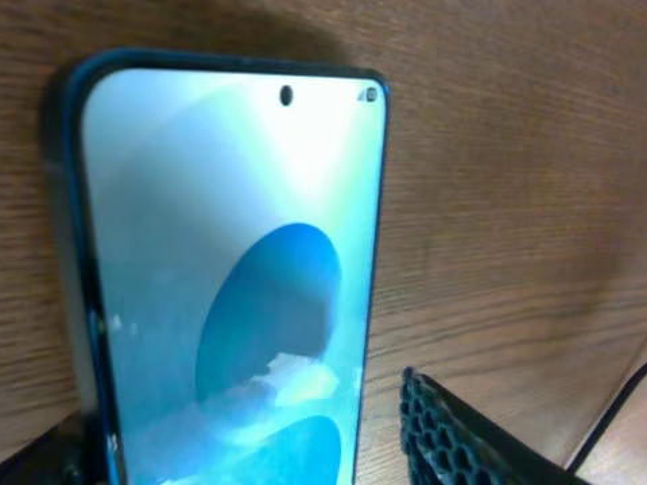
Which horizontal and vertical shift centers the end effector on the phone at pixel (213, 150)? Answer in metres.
Centering the claw on the phone at pixel (213, 150) means moving it 0.009 m left and 0.054 m up.
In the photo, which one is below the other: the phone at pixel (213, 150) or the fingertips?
In the photo, the fingertips are below the phone at pixel (213, 150).
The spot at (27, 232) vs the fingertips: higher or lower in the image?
The spot at (27, 232) is higher in the image.
